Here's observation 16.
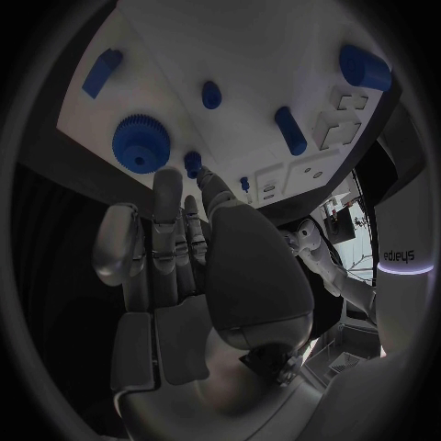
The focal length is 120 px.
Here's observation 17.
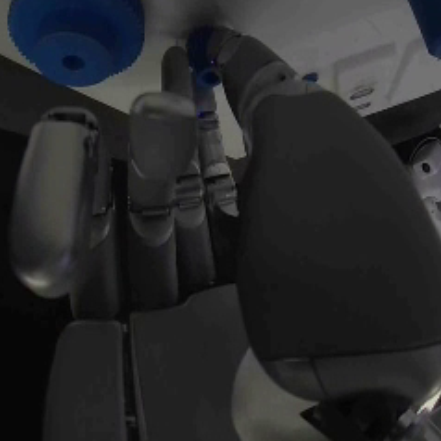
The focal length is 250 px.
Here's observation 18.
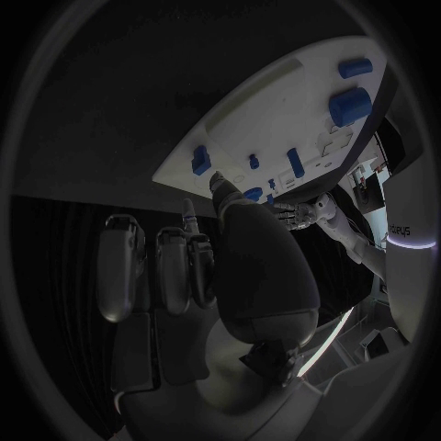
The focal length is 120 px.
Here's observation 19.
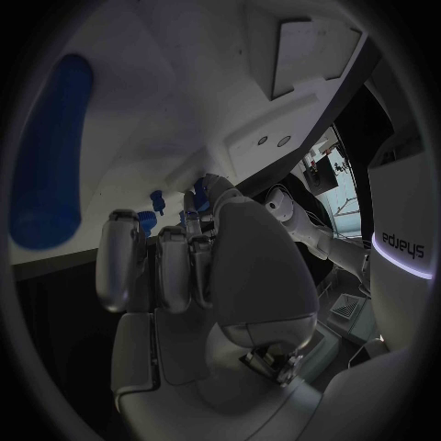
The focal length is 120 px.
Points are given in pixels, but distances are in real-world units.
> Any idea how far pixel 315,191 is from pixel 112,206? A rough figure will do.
74 inches
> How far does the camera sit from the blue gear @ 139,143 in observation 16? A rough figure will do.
4 inches
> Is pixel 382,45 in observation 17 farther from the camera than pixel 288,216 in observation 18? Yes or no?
No
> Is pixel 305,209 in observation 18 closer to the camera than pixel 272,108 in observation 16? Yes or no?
No
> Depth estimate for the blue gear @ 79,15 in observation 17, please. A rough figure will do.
3 inches
